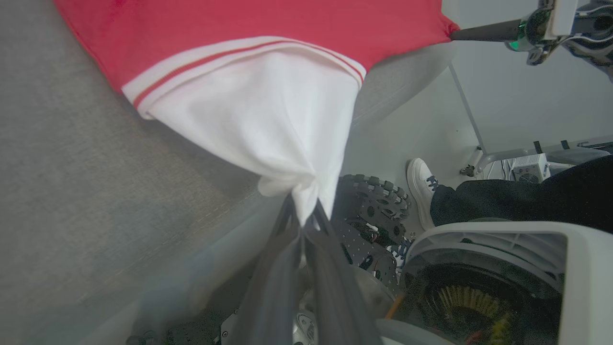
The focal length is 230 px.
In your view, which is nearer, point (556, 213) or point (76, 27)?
point (76, 27)

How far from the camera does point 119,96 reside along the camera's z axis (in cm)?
13.1

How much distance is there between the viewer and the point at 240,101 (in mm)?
141

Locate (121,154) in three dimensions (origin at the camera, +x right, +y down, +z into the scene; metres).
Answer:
(-0.106, -0.016, 0.131)

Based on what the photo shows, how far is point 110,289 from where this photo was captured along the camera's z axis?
13.0 cm

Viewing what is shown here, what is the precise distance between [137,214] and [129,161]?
0.102ft

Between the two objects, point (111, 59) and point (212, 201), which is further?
point (212, 201)

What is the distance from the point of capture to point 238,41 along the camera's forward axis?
155 mm

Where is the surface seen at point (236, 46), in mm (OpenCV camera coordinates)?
(-47, -89, 153)

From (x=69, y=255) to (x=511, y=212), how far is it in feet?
2.448

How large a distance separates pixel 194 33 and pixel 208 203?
4.27 inches

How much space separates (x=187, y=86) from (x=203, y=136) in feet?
0.107

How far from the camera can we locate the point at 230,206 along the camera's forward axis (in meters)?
0.177

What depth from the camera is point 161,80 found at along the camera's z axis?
12.7 cm

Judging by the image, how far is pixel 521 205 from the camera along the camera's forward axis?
1.749 ft

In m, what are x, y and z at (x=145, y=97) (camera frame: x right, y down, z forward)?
(-0.087, -0.046, 0.124)

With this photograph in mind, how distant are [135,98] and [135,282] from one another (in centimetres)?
10.8

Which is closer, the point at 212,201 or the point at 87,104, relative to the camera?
the point at 87,104

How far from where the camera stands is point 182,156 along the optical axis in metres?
0.152

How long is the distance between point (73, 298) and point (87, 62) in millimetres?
125

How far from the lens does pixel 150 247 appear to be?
14.2 centimetres
